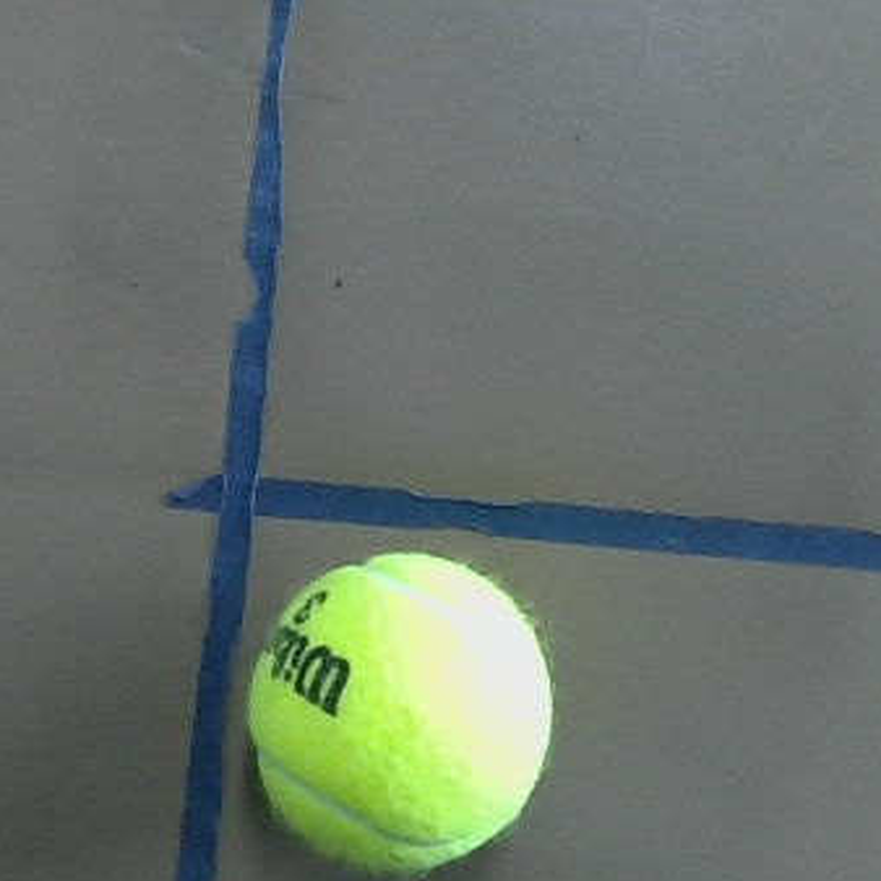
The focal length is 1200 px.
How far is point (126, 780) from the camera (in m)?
0.312
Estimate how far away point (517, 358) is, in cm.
31.7
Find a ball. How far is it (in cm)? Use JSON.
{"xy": [400, 702], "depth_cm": 24.5}
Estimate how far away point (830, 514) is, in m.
0.310
